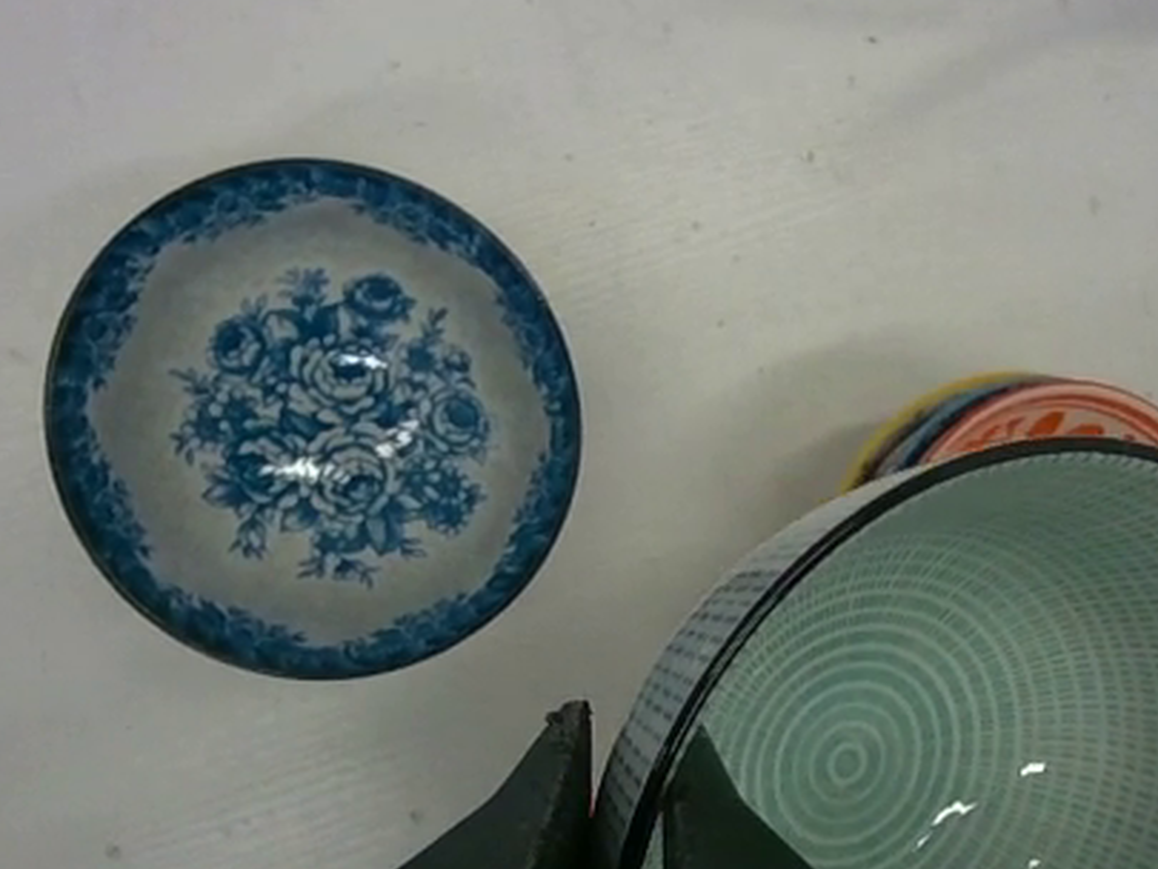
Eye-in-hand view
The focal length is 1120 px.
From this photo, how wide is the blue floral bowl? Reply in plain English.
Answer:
Close to 117 millimeters.
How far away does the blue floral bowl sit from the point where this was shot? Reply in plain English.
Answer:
Maybe 298 millimeters.
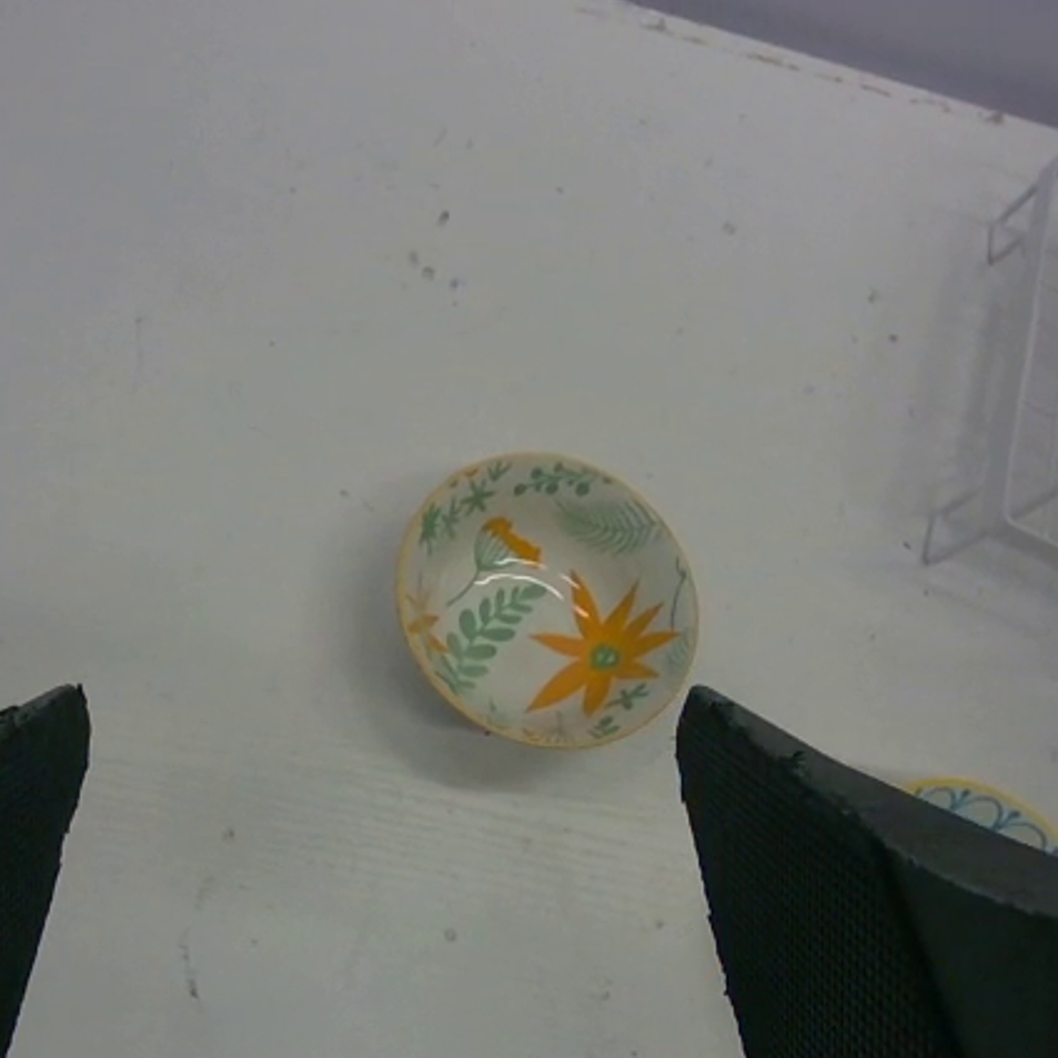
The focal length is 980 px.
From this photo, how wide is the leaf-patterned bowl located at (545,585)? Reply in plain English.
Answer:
Close to 117 millimeters.
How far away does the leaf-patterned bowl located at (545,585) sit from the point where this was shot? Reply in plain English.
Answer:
Maybe 426 millimeters.
